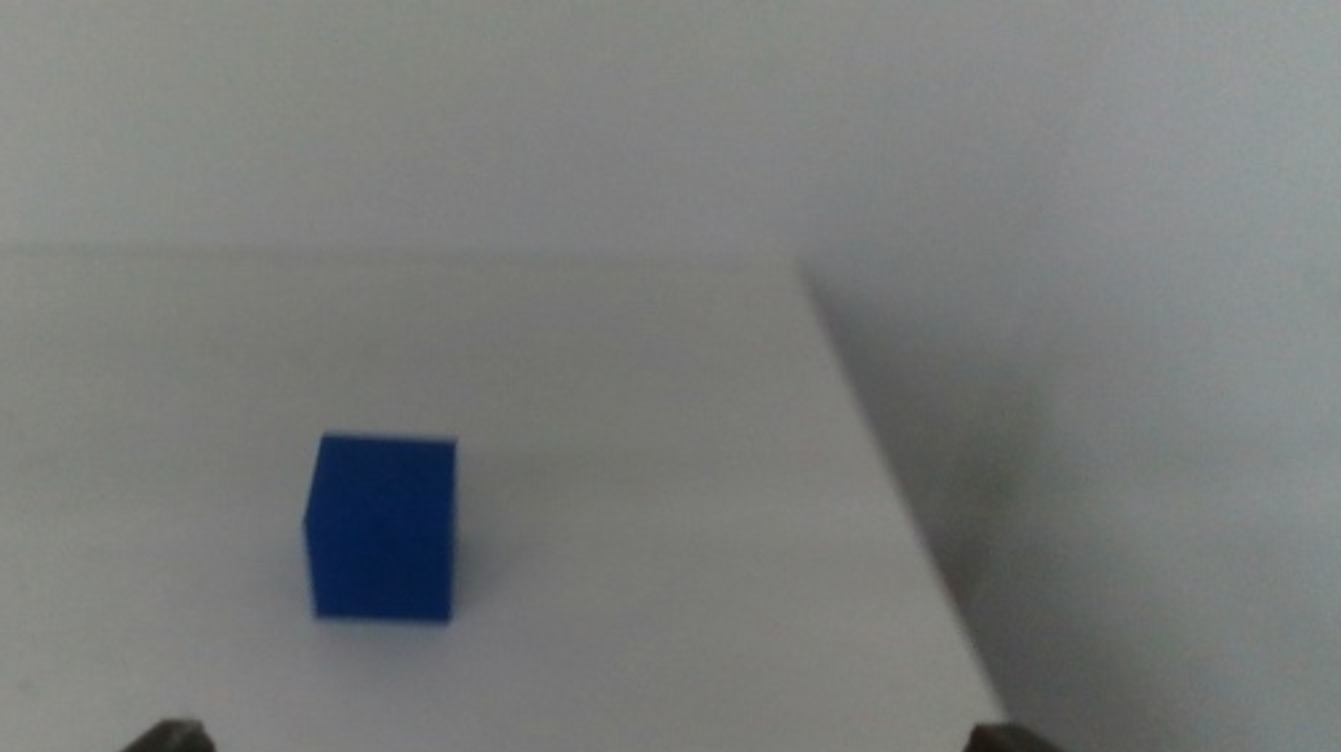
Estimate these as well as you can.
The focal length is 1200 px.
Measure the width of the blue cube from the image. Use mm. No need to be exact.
roughly 51 mm
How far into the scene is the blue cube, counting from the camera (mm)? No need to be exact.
roughly 415 mm
